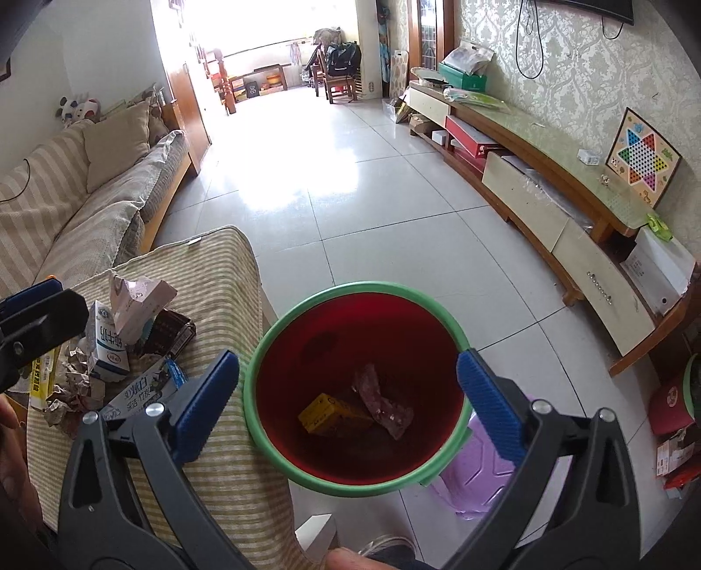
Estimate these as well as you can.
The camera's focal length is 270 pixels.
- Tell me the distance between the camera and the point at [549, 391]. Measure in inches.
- Around 22.8 in.
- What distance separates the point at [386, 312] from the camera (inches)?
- Around 13.9 in.
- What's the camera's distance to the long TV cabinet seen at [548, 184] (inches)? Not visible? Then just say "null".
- Around 29.8 in.
